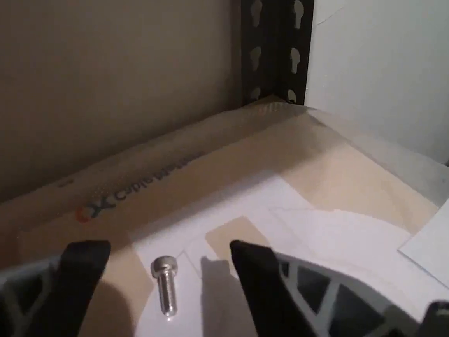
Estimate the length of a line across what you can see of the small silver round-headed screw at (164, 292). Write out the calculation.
Physical span ≈ 2.5 cm
Edges: (164, 255), (164, 315)
Span in the image = 315 − 255 = 60 px
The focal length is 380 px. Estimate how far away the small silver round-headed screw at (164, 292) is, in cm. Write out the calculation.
Depth = focal length × physical span ÷ span in the image = 380 × 2.5 ÷ 60 = 15.8 cm
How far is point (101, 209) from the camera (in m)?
0.189
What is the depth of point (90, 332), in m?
0.138
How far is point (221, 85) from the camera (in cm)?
31.6
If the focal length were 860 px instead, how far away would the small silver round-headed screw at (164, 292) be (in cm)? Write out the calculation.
Depth = focal length × physical span ÷ span in the image = 860 × 2.5 ÷ 60 = 35.8 cm
